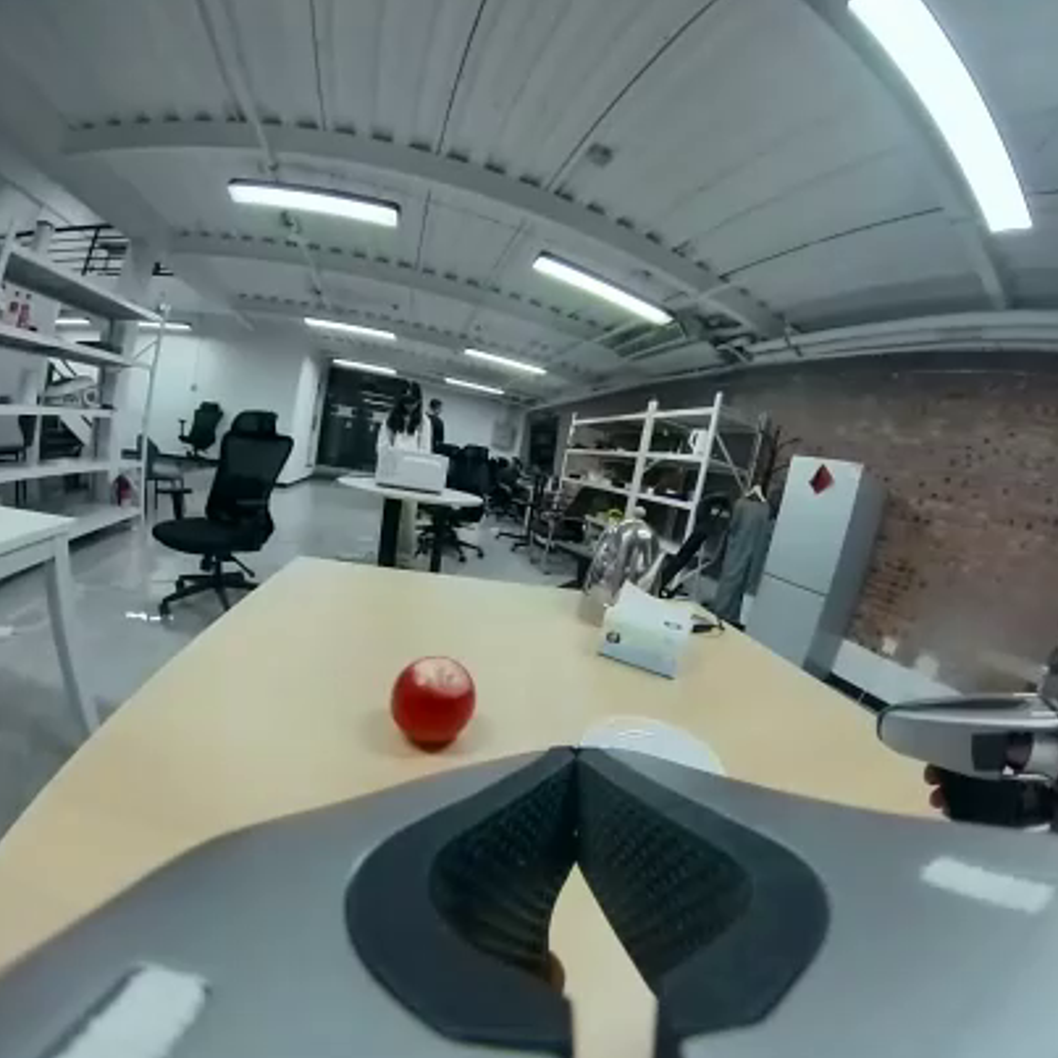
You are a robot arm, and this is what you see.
Not the length, the width: how wide is the apple at pixel x=434, y=702 in centimeters?
Answer:
7 cm
distance from the plate at pixel x=660, y=744 to the apple at pixel x=434, y=702 in centimeters?
Answer:
24 cm
Which one is farther, camera-wise: the apple at pixel x=434, y=702 or the plate at pixel x=660, y=744?
Answer:
The plate
